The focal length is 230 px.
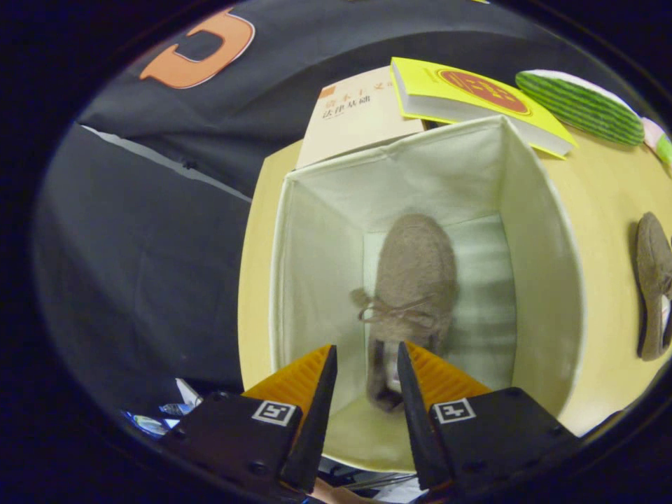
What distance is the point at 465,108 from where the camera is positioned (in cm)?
16.9

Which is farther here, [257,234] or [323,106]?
[257,234]

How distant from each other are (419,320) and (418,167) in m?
0.157

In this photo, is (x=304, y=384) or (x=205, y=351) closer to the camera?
(x=304, y=384)

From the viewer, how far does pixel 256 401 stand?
0.222 feet

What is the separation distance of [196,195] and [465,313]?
0.832 meters

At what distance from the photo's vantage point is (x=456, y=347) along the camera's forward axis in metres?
0.214

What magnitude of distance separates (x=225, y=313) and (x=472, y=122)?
933mm

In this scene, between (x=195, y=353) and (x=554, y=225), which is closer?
(x=554, y=225)

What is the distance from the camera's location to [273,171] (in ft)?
1.804

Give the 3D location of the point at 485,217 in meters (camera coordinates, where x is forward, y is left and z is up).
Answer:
(0.233, -0.178, 0.051)

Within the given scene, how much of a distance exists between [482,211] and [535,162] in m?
0.143

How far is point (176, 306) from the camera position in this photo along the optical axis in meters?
0.631

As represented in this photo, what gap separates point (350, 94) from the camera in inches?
11.86

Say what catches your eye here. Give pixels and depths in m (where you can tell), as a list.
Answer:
- open white fabric storage box (534, 231): 0.121 m
- yellow book (472, 94)
- beige book (351, 115): 0.273 m
- yellow table (611, 203)

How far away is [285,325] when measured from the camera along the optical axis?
0.545ft

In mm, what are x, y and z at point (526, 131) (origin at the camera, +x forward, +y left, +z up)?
(168, -224, 178)

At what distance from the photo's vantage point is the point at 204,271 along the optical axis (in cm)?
72.1
